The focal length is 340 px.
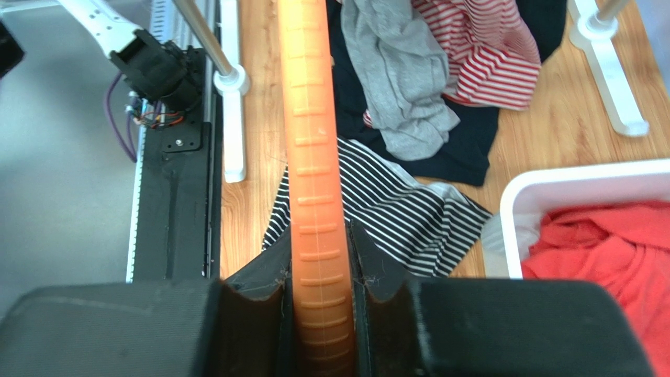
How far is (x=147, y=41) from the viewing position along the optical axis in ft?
1.532

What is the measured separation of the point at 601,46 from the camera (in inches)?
20.67

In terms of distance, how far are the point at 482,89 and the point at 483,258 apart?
25.3cm

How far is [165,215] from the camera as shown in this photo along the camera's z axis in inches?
21.72

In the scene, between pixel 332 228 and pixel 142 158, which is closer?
pixel 332 228

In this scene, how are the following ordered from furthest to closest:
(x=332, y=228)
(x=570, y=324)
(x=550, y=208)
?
1. (x=550, y=208)
2. (x=332, y=228)
3. (x=570, y=324)

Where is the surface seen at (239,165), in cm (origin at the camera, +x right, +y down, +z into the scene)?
(-14.6, -3.5, 53.9)

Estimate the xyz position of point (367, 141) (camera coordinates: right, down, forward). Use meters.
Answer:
(0.059, -0.072, 0.535)

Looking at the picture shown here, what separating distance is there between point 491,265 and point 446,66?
27.0 cm

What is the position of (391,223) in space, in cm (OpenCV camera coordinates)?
(8.7, 5.2, 48.6)

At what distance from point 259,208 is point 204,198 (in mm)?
96

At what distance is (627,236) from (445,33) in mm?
329

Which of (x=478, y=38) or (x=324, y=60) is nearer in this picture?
(x=324, y=60)

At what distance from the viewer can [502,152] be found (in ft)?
1.704

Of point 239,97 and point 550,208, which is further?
point 239,97

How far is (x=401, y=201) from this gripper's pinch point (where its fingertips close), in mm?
357

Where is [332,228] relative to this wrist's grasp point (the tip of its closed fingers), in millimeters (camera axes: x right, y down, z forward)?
(1, -7, -66)

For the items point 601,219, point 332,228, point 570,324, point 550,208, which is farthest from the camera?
point 550,208

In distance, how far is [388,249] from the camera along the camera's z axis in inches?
18.99

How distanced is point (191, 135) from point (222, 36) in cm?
19.7

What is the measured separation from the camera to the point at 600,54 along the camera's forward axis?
0.523 m

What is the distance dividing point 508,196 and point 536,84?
31.0 centimetres

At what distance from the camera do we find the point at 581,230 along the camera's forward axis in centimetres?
40.6

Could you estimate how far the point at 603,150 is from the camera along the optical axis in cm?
50.2

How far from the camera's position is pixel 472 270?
0.482m

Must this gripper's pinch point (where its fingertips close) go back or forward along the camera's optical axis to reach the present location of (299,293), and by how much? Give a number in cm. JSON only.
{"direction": "back", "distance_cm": 6.8}

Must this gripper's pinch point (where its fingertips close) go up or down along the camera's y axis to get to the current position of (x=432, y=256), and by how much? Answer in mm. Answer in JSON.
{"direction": "down", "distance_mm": 78}
